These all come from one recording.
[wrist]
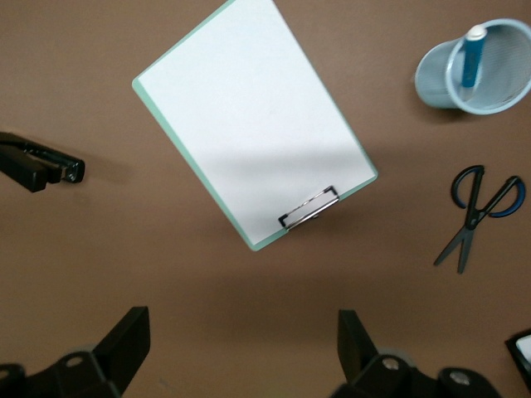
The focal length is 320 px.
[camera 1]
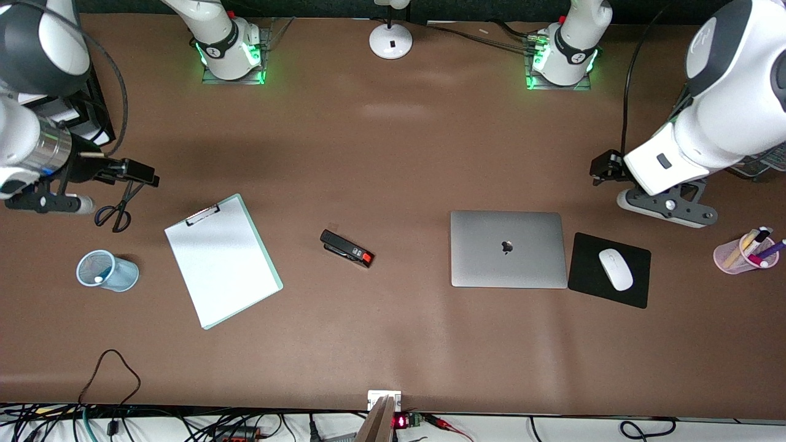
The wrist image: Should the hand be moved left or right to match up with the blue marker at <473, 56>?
right
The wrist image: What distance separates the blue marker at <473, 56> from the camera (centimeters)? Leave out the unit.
32.3
